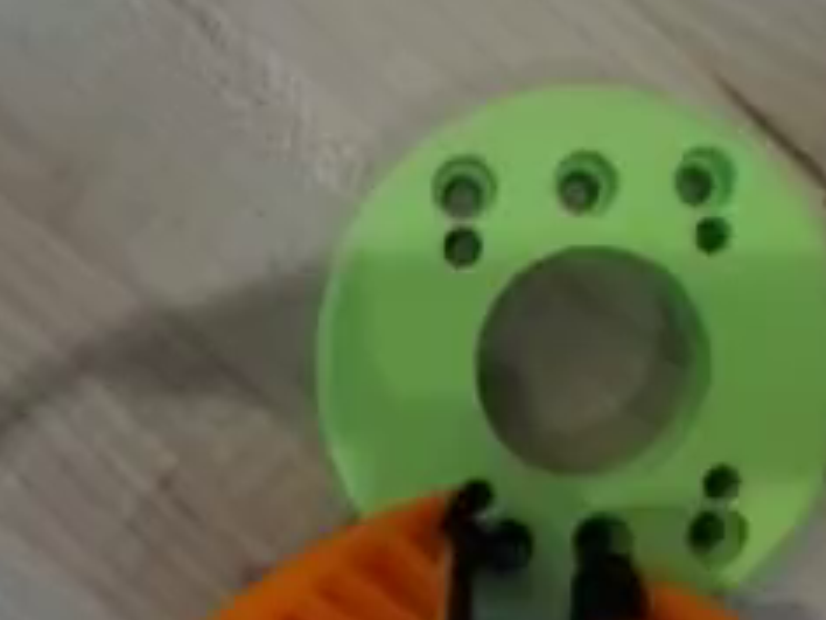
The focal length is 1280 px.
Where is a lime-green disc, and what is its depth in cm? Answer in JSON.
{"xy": [684, 197], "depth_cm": 20.7}
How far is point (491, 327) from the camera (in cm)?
21.8
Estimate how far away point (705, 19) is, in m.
0.22
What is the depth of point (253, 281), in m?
0.22
